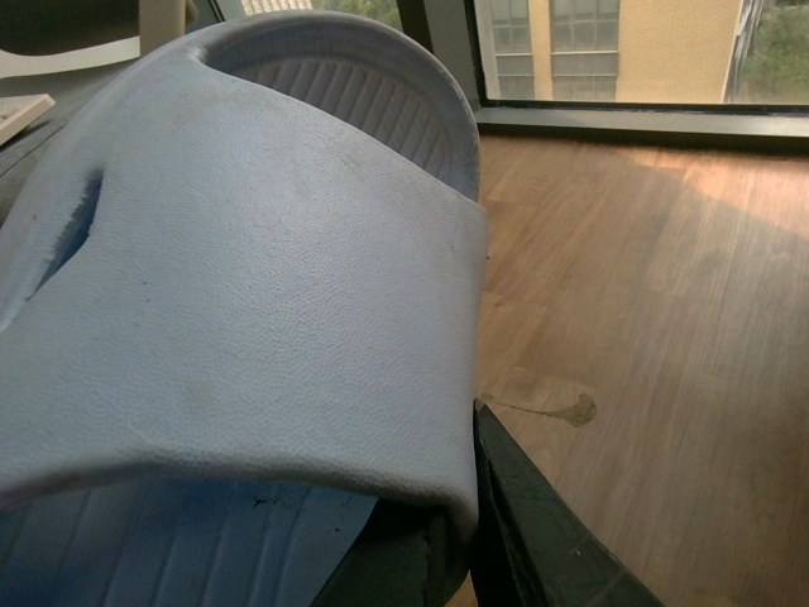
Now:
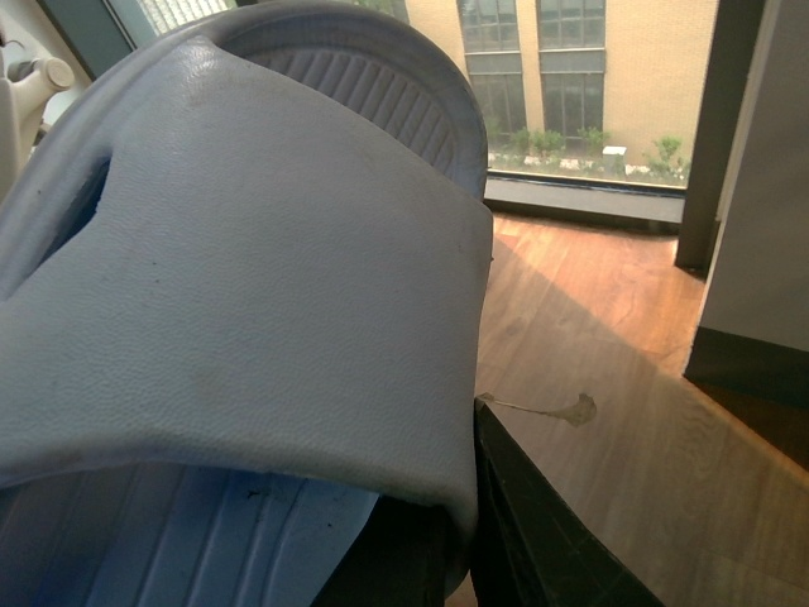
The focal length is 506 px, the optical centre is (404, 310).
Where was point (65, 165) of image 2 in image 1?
moved
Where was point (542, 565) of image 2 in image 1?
on the gripper
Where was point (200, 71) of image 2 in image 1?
moved
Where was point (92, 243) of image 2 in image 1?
moved
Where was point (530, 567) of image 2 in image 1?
on the gripper
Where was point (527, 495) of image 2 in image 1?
on the gripper
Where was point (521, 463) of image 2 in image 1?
on the gripper
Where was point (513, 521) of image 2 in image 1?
on the gripper
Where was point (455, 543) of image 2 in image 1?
on the gripper
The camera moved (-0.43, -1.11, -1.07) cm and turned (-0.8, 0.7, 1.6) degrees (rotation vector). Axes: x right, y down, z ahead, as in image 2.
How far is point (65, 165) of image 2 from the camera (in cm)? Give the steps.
Same point in image 1: it moved, so can't triangulate
Depth by eye: about 8.1 cm
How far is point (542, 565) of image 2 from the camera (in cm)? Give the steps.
Same point in image 1: it moves with the camera, so can't triangulate
Depth by eye: about 6.0 cm
